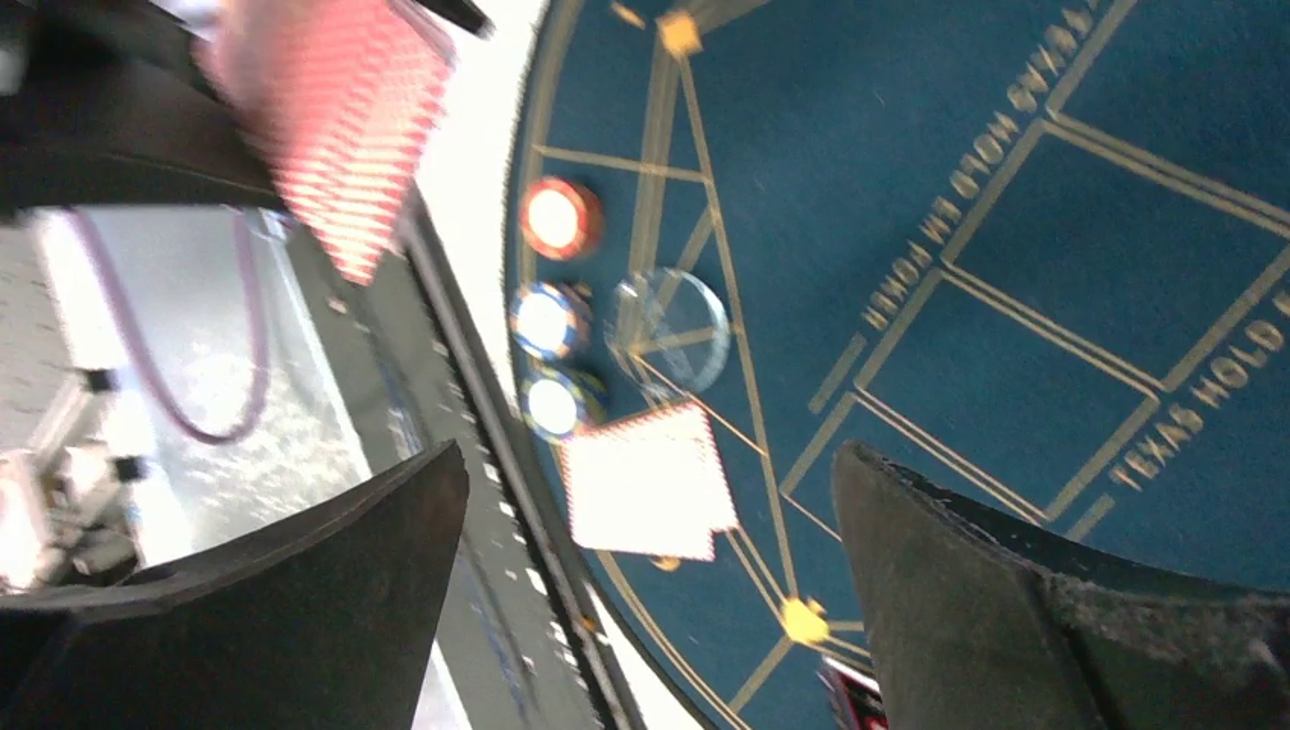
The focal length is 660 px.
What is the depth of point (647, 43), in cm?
32.4
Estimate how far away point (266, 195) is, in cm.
18.0
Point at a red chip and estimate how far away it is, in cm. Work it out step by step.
Position in the image: (562, 224)
Opposite edges: (561, 180), (561, 259)
Span in pixels = 259 − 180 = 79 px
Real span ≈ 4.1 cm
Distance from the camera = focal length × real span ÷ span in pixels = 660 × 4.1 ÷ 79 = 34.3 cm
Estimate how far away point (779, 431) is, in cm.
31.0
